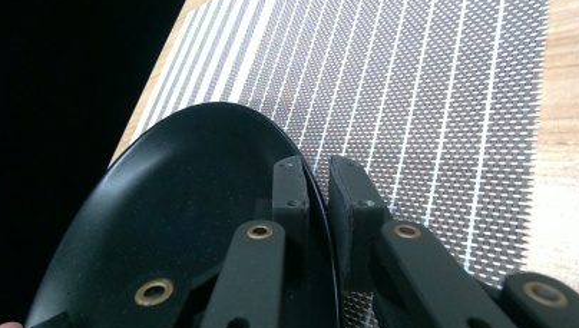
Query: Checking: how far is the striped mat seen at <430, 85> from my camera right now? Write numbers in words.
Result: twelve centimetres
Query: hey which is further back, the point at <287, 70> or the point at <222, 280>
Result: the point at <287, 70>
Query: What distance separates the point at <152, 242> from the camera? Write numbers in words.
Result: nineteen centimetres
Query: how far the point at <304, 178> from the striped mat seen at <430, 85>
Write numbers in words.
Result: six centimetres
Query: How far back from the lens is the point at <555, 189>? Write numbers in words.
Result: eight centimetres
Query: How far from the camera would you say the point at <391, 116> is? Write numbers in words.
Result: twelve centimetres
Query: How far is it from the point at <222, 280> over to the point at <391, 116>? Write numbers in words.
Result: nine centimetres
